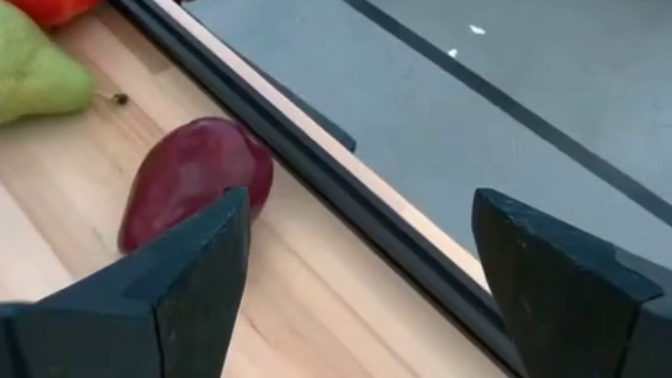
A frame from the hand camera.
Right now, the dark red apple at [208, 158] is 0.14 m from the gripper tips.
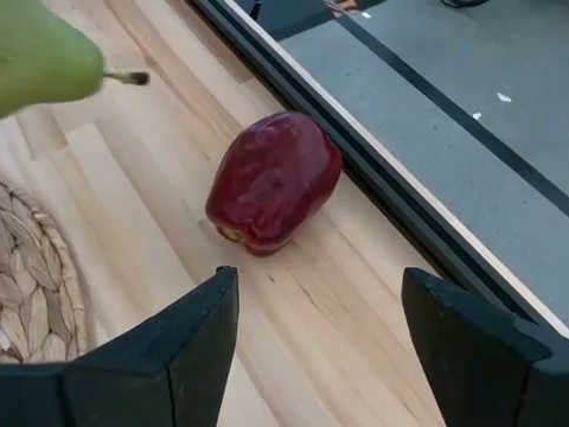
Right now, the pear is 0.17 m from the gripper tips.
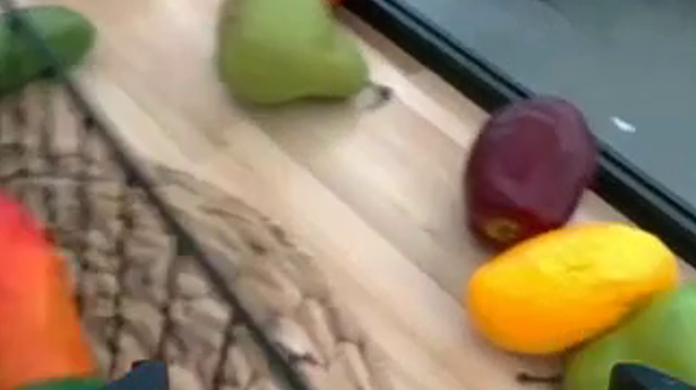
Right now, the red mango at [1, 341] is 0.17 m from the gripper tips.
